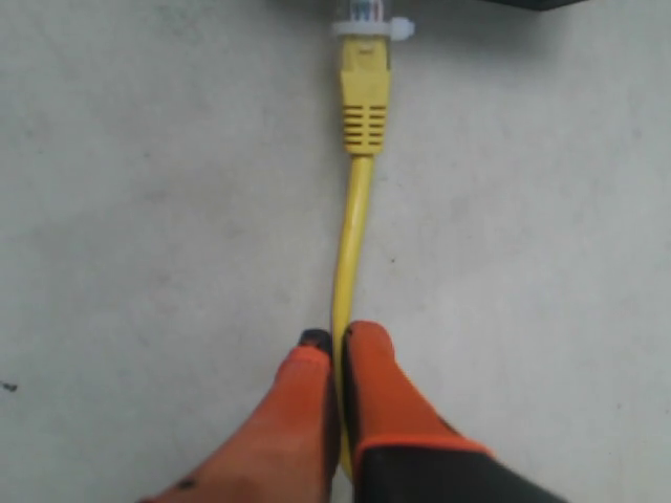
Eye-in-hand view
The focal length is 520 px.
shallower of point 42,398 and point 277,414:
Point 277,414.
point 58,321 z distance from camera:
5.2 inches.
point 434,107 observed depth:
5.9 inches.
